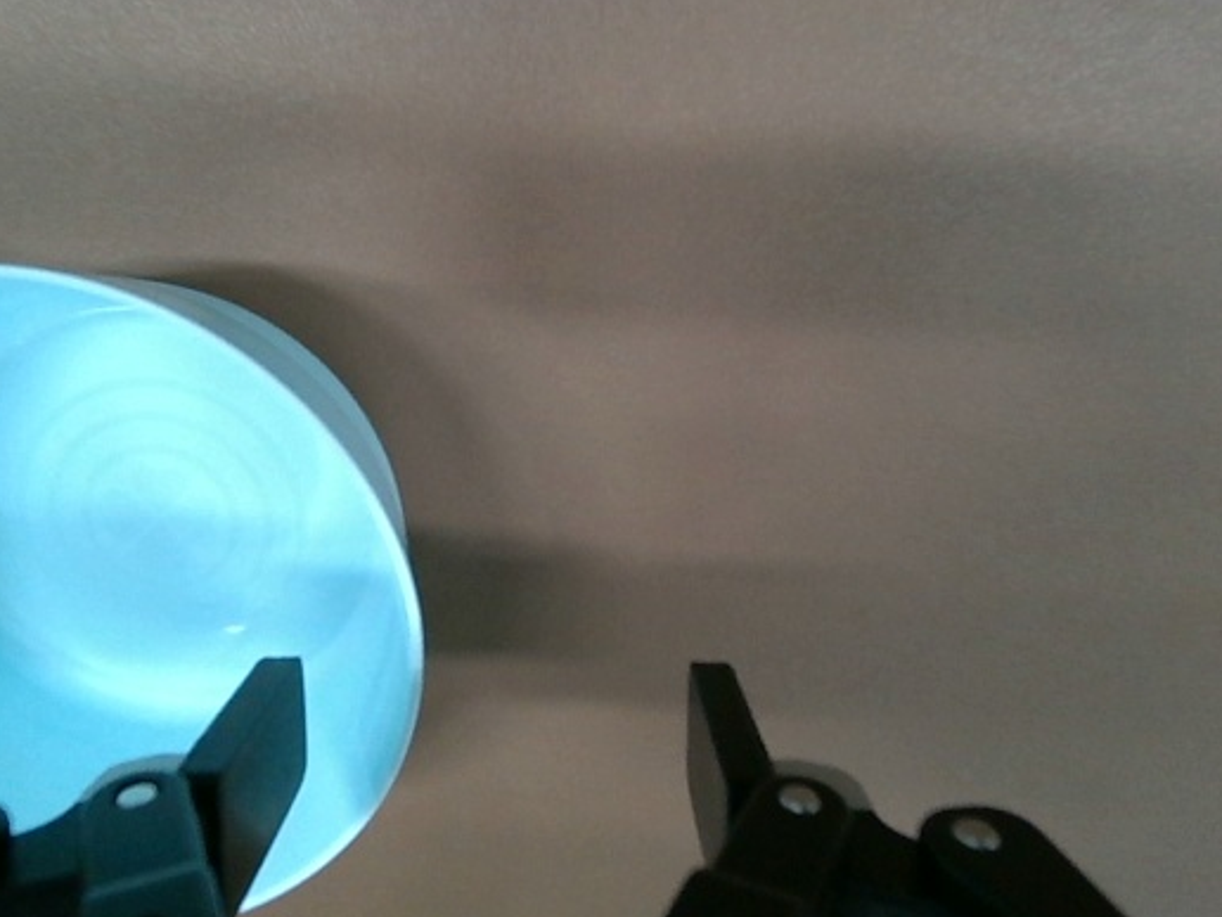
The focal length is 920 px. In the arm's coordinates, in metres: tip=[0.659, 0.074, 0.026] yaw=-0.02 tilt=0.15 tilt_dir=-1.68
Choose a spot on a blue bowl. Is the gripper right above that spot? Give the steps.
Blue bowl: pixel (91, 494)
Where the gripper would land: (508, 639)
Offset right in the picture ≈ -0.079 m
Offset up in the picture ≈ 0.032 m
Picture right, in the arm's axes = (cos(yaw), sin(yaw)) = (cos(-0.02), sin(-0.02)) = (1.000, -0.020)
Picture up, in the arm's axes = (-sin(yaw), cos(yaw)) = (0.020, 1.000)
Move = offset right × picture right + offset up × picture up = -0.079 × (1.000, -0.020) + 0.032 × (0.020, 1.000) = (-0.078, 0.034) m
Target = tip + move = (0.659, 0.074) + (-0.078, 0.034) = (0.581, 0.108) m
Distance to move = √((-0.078)² + 0.034²) = 0.085 m
Lined up (within 0.02 m)? 0.085 ≥ 0.02, so no
